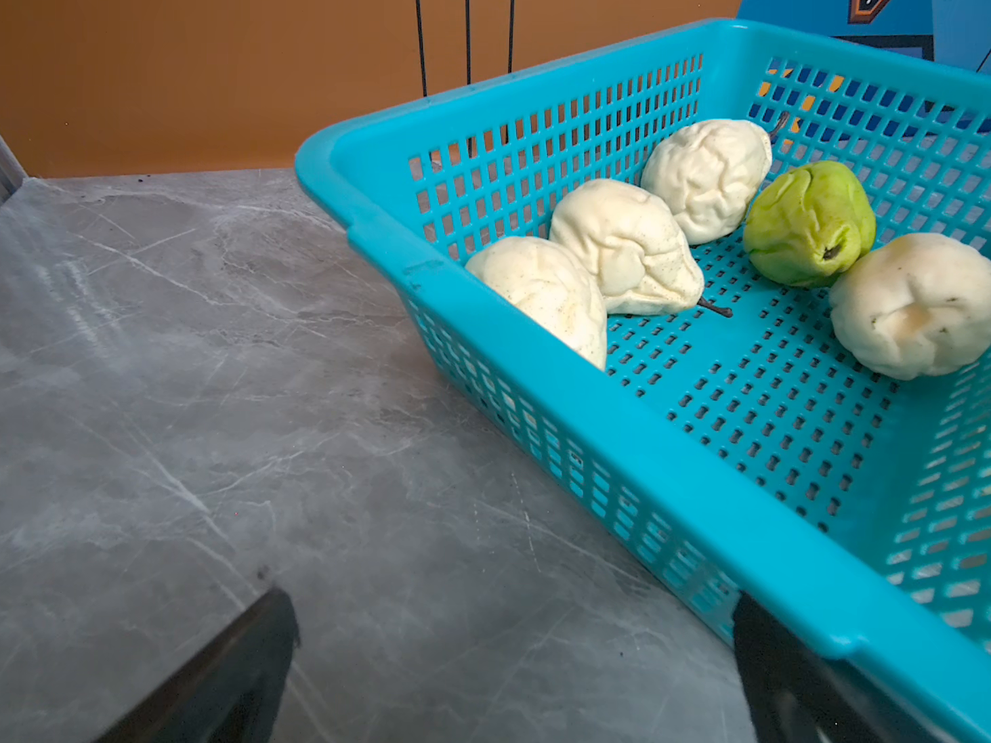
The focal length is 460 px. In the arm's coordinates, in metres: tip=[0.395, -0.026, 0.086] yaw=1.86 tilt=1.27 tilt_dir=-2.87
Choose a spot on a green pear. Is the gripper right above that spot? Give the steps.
Green pear: at (809, 225)
Going straight down, the gripper lands at: (505, 696)
Error right in the image: about 0.155 m
Error up in the image: about 0.181 m
Image right, in the arm's axes = (cos(yaw), sin(yaw)) = (cos(1.86), sin(1.86)) = (-0.285, 0.958)
Image up, in the arm's axes = (-sin(yaw), cos(yaw)) = (-0.958, -0.285)
Move = error right * image right + error up * image up = 0.155 * (-0.285, 0.958) + 0.181 * (-0.958, -0.285) = (-0.218, 0.097) m
Goal = tip + move = (0.395, -0.026) + (-0.218, 0.097) = (0.177, 0.071) m
Length of the move = sqrt((-0.218)^2 + 0.097^2) = 0.239 m
Lined up (within 0.02 m)? 0.239 >= 0.02, so no
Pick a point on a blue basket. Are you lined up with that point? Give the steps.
Blue basket: at (945, 521)
Going straight down, the gripper lands at: (505, 696)
Error right in the image: about 0.151 m
Error up in the image: about 0.042 m
Image right, in the arm's axes = (cos(yaw), sin(yaw)) = (cos(1.86), sin(1.86)) = (-0.285, 0.958)
Image up, in the arm's axes = (-sin(yaw), cos(yaw)) = (-0.958, -0.285)
Move = error right * image right + error up * image up = 0.151 * (-0.285, 0.958) + 0.042 * (-0.958, -0.285) = (-0.083, 0.133) m
Goal = tip + move = (0.395, -0.026) + (-0.083, 0.133) = (0.312, 0.107) m
Length of the move = sqrt((-0.083)^2 + 0.133^2) = 0.157 m
Lined up (within 0.02 m)? 0.157 >= 0.02, so no
